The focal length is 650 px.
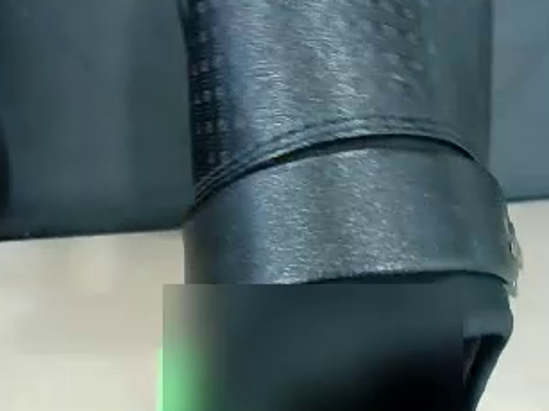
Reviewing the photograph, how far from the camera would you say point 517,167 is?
30.6cm

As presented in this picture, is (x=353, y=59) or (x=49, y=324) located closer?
(x=353, y=59)

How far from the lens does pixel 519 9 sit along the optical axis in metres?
0.292

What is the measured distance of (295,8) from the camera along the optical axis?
120mm

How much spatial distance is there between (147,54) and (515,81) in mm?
176

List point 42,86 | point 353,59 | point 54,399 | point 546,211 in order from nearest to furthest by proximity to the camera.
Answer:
point 353,59 → point 42,86 → point 54,399 → point 546,211

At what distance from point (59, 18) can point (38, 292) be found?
15.9cm

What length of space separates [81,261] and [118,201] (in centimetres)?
7.8

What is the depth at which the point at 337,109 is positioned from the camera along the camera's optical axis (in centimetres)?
11.3

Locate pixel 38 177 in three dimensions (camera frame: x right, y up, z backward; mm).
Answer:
(-109, 13, -285)

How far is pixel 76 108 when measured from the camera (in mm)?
282

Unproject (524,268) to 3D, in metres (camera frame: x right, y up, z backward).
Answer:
(0.150, -0.037, -0.366)

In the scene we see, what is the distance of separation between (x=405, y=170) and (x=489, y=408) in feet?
0.979

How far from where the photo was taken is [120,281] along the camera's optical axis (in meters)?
0.351

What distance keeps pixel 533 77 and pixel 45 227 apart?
0.811 feet

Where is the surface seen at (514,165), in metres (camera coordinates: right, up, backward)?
(0.119, 0.020, -0.306)

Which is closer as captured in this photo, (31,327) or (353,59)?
(353,59)

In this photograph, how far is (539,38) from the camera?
0.296 metres

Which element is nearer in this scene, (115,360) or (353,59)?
(353,59)

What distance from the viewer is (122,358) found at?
34.8cm

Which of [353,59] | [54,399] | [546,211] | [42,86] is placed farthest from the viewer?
[546,211]

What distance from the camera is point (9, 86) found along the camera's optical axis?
0.276m

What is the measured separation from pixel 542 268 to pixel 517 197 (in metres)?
0.080
